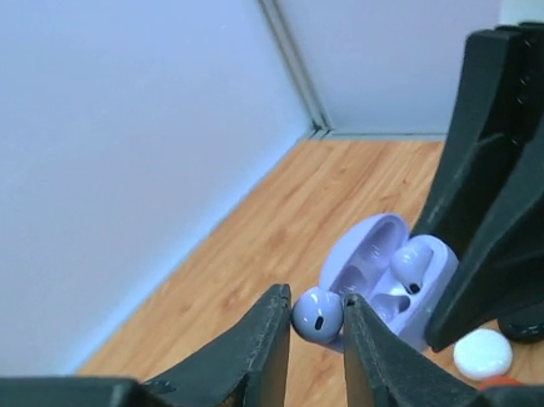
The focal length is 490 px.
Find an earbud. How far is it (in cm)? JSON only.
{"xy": [318, 307], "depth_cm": 14.2}
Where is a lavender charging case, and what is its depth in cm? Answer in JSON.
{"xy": [357, 264], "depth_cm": 18.3}
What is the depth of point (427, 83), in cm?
79.4
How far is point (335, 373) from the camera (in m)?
0.49
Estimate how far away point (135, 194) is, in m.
0.72
